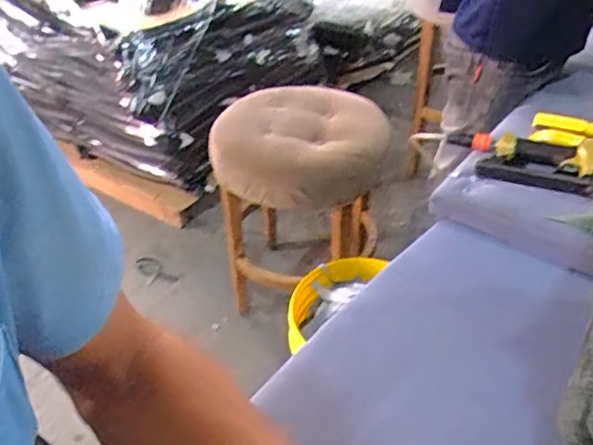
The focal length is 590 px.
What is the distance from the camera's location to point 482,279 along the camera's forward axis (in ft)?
2.742

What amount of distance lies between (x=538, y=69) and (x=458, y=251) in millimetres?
526

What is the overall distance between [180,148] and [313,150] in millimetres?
829

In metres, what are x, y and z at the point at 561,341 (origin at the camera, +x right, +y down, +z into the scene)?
(0.334, 0.150, 0.740)

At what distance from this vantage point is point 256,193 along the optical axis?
1409 mm

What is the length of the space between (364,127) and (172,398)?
49.93 inches

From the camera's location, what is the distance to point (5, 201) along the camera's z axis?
249mm

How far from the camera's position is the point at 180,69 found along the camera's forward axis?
2027 mm

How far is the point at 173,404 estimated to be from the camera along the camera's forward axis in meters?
0.353

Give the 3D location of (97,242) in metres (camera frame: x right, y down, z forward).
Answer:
(-0.107, 0.011, 0.314)

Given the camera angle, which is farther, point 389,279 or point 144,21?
point 144,21

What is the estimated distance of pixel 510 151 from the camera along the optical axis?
992 millimetres

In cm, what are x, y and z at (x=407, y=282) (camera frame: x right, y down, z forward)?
(15.9, 8.6, 84.2)

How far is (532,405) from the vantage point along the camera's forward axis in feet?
2.230

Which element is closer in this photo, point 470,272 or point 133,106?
point 470,272

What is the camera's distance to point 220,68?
7.160ft

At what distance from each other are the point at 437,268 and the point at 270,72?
1788 millimetres

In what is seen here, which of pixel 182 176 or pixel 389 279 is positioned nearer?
pixel 389 279

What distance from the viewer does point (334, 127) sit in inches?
62.03

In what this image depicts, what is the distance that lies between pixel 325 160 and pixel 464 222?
49.7 centimetres

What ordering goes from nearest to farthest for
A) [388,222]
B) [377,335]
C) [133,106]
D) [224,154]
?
1. [377,335]
2. [224,154]
3. [133,106]
4. [388,222]

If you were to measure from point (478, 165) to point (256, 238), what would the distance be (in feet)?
4.015

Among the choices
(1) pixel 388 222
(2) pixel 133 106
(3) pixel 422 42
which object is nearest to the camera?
(2) pixel 133 106
